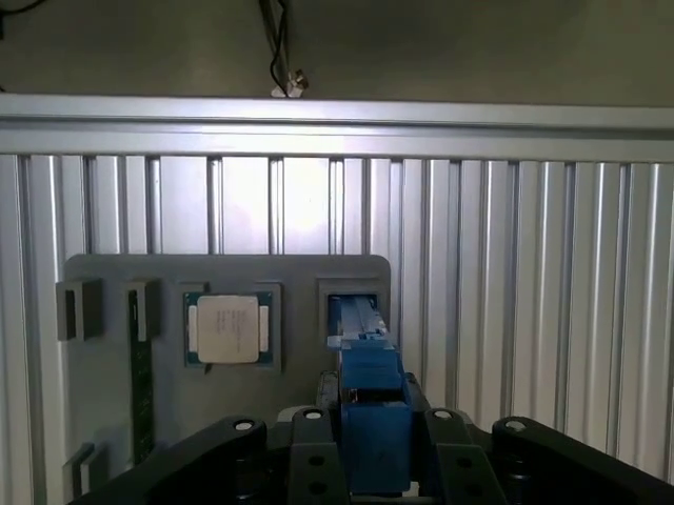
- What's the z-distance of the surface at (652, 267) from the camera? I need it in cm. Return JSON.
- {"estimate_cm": 28.9}
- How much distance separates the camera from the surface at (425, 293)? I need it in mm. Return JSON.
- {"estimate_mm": 279}
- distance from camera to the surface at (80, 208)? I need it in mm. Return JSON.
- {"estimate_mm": 262}
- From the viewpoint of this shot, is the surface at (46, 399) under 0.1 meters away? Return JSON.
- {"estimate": false}
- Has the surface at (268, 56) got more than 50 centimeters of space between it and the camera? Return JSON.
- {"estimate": true}
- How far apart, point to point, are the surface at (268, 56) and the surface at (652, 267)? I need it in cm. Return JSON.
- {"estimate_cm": 102.4}
